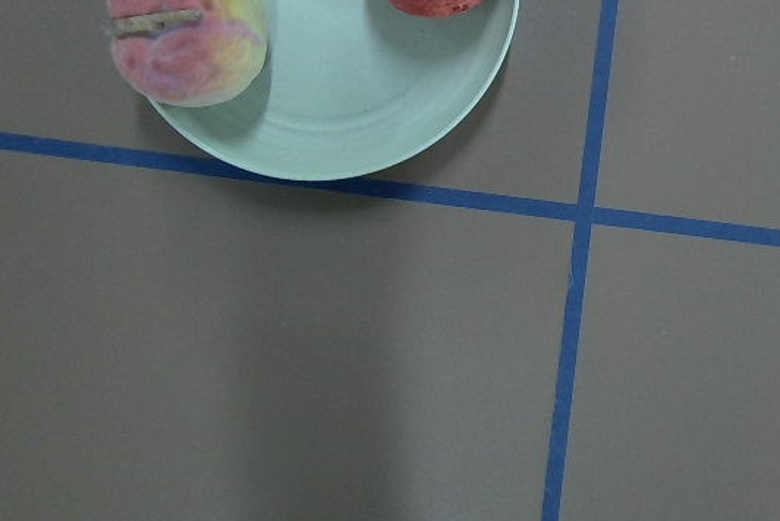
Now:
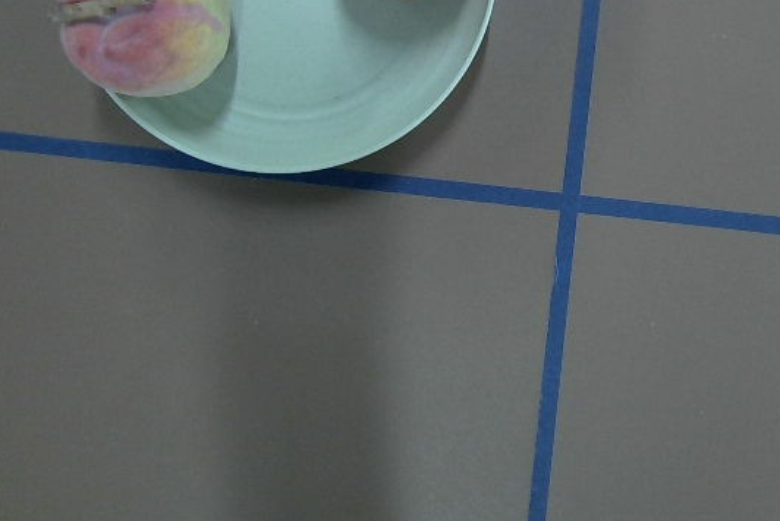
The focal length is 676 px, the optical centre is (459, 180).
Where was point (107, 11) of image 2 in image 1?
[157, 25]
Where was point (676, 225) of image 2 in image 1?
[686, 237]
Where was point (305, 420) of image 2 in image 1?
[328, 419]
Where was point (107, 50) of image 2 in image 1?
[155, 62]
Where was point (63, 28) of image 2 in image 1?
[114, 41]
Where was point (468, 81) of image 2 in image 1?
[489, 97]
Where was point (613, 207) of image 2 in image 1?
[626, 219]
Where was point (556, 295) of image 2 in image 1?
[571, 303]
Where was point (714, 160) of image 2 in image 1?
[723, 176]
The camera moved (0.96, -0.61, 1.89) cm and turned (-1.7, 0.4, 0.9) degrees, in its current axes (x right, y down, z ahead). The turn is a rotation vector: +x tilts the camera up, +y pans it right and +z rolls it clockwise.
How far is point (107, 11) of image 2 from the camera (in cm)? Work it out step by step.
In image 1: (157, 25)
Lens distortion: small
Corrected for the turn = (157, 25) rotated by (1.7, -0.4, -0.9) degrees = (147, 8)
Parallax in x = 147 − 107 = 40 px
Pixels from centre = 147 − 459 = -312 px
Depth = (focal length × move right − pixels from centre × move ahead) ÷ parallax = (676 × 0.96 − (-312) × 1.89) ÷ 40 = (648.96 − (-589.68)) ÷ 40 = 1238.64 ÷ 40 = 31.0 cm
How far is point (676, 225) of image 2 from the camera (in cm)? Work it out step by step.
In image 1: (686, 237)
Lens distortion: small
Corrected for the turn = (686, 237) rotated by (1.7, -0.4, -0.9) degrees = (681, 213)
Parallax in y = 213 − 225 = -12 px
Pixels from centre = 213 − 180 = 33 px
Depth = (focal length × move down − pixels from centre × move ahead) ÷ parallax = (676 × (-0.61) − 33 × 1.89) ÷ (-12) = (-412.36 − 62.37) ÷ (-12) = -474.73 ÷ (-12) = 39.6 cm
